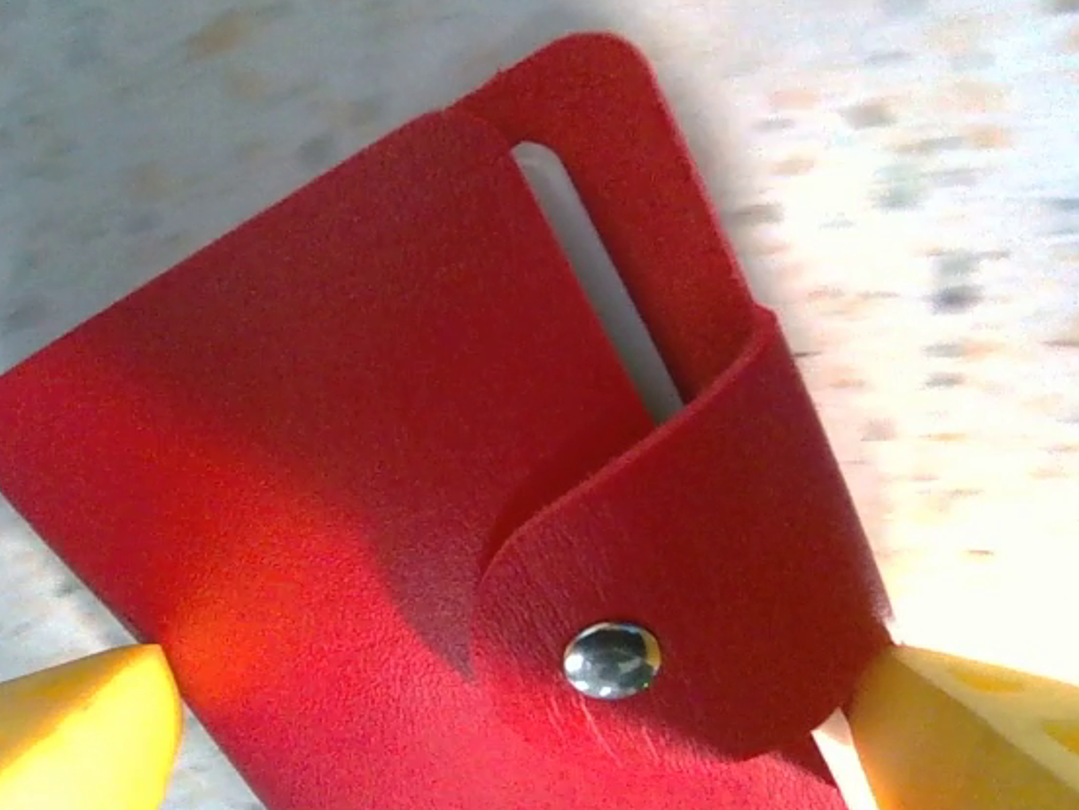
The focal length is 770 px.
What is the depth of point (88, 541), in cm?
8.5
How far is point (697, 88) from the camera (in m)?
0.07
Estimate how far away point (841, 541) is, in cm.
7.8
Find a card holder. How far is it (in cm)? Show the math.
Pixel: (385, 492)
Edges: (220, 743), (804, 392)
Size in pixels = sqrt((804 - 220)^2 + (743 - 392)^2) = 681 px
Physical size ≈ 7.8 cm
Distance = focal length * physical size / size in pixels = 770 * 7.8 / 681 = 8.8 cm
